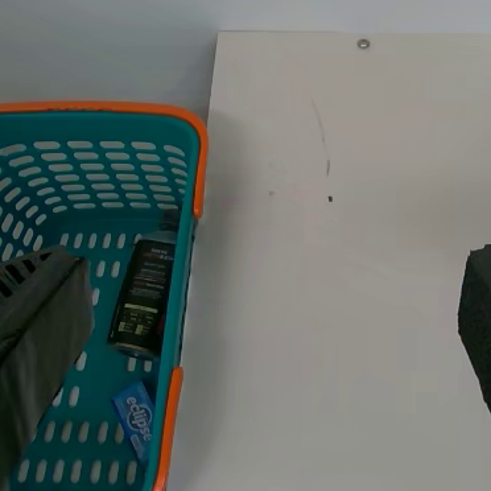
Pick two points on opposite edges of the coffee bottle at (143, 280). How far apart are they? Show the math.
Actual span ≈ 13.0 cm
Opposite edges: (133, 356), (150, 234)
Apparent span = √((150 − 133)² + (356 − 234)²) = 123 px
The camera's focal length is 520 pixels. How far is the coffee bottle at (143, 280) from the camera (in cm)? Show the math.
Depth = focal length × actual span ÷ apparent span = 520 × 13.0 ÷ 123 = 55.0 cm
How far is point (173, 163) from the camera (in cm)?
54.7
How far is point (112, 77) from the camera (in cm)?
66.2
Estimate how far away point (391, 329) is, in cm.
44.4
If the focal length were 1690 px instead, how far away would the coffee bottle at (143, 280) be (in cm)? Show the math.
Depth = focal length × actual span ÷ apparent span = 1690 × 13.0 ÷ 123 = 178.6 cm
